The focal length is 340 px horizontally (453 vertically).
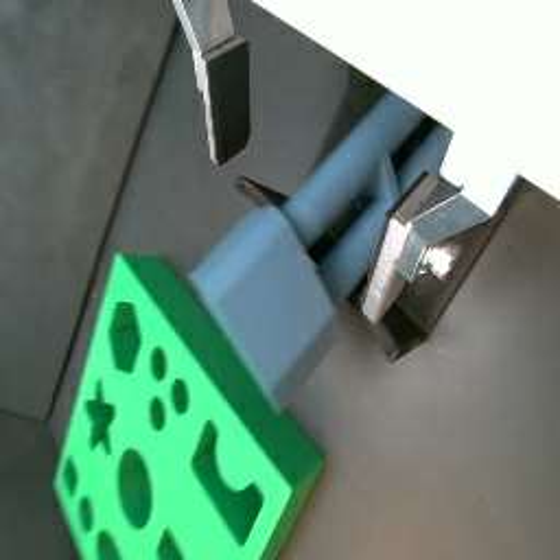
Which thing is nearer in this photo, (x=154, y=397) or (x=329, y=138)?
(x=329, y=138)

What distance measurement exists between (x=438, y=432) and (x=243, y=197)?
0.20 meters

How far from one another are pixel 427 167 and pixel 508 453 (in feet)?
0.43

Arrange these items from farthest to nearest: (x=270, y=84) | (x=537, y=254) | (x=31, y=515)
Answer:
(x=31, y=515)
(x=270, y=84)
(x=537, y=254)

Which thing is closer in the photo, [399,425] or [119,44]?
[399,425]

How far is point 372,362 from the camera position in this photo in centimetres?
23.7

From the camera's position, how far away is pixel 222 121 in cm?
15.5

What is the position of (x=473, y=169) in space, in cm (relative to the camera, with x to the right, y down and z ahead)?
(5.4, -2.3, 9.2)

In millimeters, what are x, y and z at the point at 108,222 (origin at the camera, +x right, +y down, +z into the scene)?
(-199, -55, 411)

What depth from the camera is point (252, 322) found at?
0.462 feet

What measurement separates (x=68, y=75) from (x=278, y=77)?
0.23 meters

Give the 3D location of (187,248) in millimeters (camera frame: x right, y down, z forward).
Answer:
(-86, -26, 342)

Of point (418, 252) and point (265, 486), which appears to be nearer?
point (418, 252)

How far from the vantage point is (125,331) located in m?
0.35

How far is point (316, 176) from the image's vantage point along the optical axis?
159 mm

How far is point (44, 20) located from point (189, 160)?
0.566 ft

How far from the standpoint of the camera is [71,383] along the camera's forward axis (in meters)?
0.47

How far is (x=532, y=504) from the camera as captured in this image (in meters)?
0.19

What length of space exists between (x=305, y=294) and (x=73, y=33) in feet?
1.13

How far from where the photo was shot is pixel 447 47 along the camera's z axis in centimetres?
6.2

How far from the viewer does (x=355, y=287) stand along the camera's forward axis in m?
0.19

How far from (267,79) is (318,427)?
0.22 meters

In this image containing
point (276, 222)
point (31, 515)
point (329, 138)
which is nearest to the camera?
point (276, 222)
